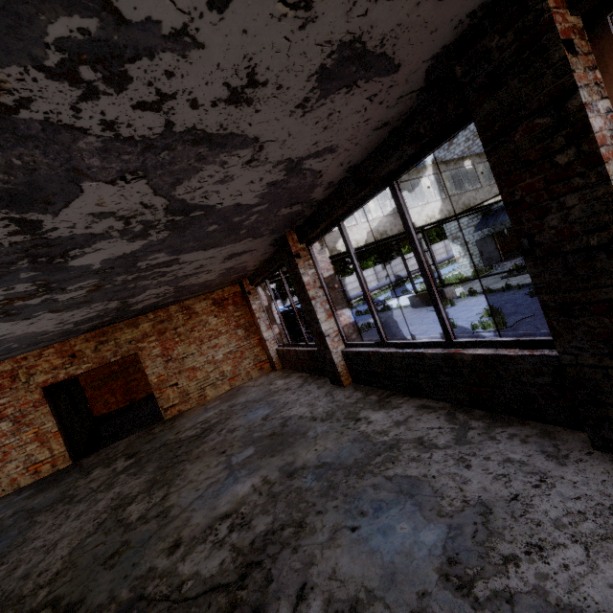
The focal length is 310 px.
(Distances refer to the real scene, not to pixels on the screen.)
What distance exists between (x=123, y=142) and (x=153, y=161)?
0.30 metres

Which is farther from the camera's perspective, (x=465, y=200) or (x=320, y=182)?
(x=465, y=200)

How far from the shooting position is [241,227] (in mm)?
4504

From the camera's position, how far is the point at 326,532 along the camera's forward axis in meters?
2.58

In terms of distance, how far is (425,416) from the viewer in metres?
3.80

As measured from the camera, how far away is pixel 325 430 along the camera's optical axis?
4.46 metres

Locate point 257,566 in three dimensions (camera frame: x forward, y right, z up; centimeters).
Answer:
(250, -40, -212)

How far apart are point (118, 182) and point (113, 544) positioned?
13.3 feet

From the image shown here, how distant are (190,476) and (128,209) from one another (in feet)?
13.0

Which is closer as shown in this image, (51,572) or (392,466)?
(392,466)

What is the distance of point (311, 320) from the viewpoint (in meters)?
6.22

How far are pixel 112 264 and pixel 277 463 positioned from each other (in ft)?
11.1

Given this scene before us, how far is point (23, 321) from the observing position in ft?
16.5

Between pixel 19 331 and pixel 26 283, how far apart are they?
300cm

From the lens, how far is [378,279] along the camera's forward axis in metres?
43.6

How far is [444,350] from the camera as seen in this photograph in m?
3.73

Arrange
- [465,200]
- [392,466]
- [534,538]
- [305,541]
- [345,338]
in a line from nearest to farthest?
[534,538] → [305,541] → [392,466] → [345,338] → [465,200]

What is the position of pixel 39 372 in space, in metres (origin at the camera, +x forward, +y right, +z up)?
(8.23, -7.17, -1.76)

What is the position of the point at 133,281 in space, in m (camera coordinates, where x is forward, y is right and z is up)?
(5.15, -2.90, 0.43)

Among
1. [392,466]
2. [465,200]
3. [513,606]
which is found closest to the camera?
[513,606]

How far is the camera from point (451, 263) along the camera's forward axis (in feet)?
144

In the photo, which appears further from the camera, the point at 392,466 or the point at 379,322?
the point at 379,322

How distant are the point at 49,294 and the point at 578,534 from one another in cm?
585
